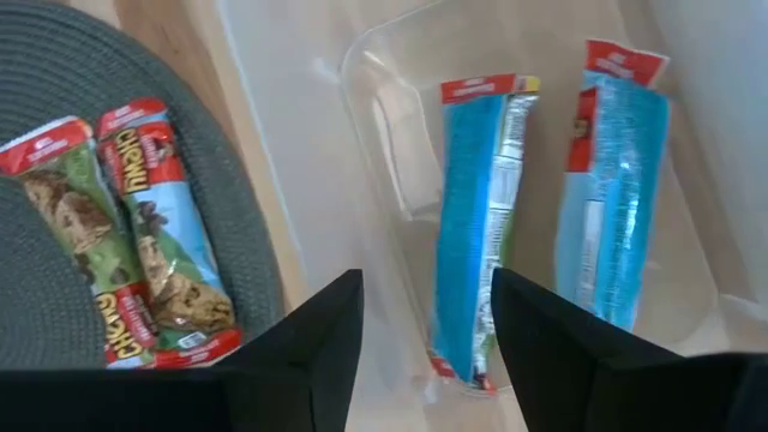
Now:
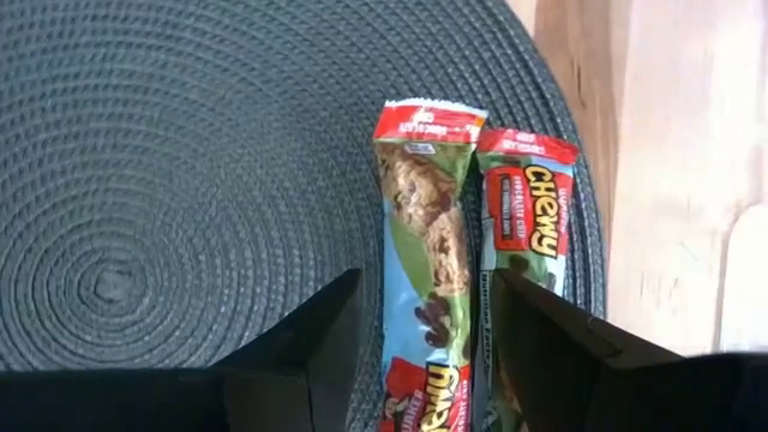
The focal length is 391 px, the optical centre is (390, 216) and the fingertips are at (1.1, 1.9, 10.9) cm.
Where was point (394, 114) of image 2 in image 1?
[17, 153]
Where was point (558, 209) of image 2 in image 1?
[143, 153]
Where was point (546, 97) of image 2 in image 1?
[143, 68]
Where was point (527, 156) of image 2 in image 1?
[126, 125]
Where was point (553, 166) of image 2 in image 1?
[143, 121]
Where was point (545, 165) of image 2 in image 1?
[134, 124]
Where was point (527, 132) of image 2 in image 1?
[124, 106]
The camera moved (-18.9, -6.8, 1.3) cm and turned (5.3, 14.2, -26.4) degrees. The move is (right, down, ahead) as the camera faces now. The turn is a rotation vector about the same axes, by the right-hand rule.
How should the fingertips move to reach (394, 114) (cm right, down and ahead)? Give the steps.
Same point in image 1: (17, 153)
Lens distortion: small
Without the rotation = (17, 153) rotated by (-5.3, -14.2, 26.4) degrees = (-116, -54)
Parallax in x = -116 - 394 = -510 px
Pixels from centre = -116 - 390 = -506 px
Depth = (focal length · move right - pixels from centre · move ahead) / parallax = (391 · (-18.9) - (-506) · 1.3) / (-510) = (-7389.9 - (-657.8)) / (-510) = -6732.1 / (-510) = 13.2 cm
Right of the camera = (x - centre x) · depth / focal length = (394 - 390) · 13.2 / 391 = 0.1 cm
Down from the camera = (y - centre y) · depth / focal length = (114 - 216) · 13.2 / 391 = -3.4 cm
From the fingertips = (right, down, depth) - fingertips = (0.1, -3.4, 13.2) - (1.1, 1.9, 10.9) = (-1.0, -5.3, 2.3) cm
Between the fingers? no
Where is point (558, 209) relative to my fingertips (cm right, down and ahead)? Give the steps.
Same point in image 1: (143, 153)
Lens distortion: small
Without the rotation = (143, 153) rotated by (-5.3, -14.2, 26.4) degrees = (53, 34)
Parallax in x = 53 - 558 = -505 px
Pixels from centre = 53 - 390 = -337 px
Depth = (focal length · move right - pixels from centre · move ahead) / parallax = (391 · (-18.9) - (-337) · 1.3) / (-505) = (-7389.9 - (-438.1)) / (-505) = -6951.8 / (-505) = 13.8 cm
Right of the camera = (x - centre x) · depth / focal length = (558 - 390) · 13.8 / 391 = 5.9 cm
Down from the camera = (y - centre y) · depth / focal length = (209 - 216) · 13.8 / 391 = -0.2 cm
From the fingertips = (right, down, depth) - fingertips = (5.9, -0.2, 13.8) - (1.1, 1.9, 10.9) = (4.8, -2.1, 2.9) cm
Between the fingers? no
